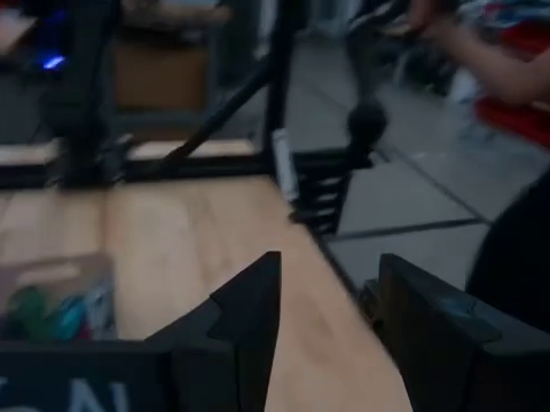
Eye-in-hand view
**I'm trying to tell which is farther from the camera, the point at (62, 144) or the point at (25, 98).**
It would be the point at (25, 98).

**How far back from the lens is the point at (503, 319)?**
The depth is 64mm.

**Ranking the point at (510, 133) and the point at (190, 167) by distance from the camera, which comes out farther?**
The point at (510, 133), it's more distant.

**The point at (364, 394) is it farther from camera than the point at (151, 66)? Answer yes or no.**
No

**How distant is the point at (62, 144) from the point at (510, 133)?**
Around 3817mm.

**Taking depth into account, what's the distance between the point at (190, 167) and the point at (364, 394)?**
It's about 559mm.

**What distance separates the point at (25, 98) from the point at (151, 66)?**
Looks like 1716mm.

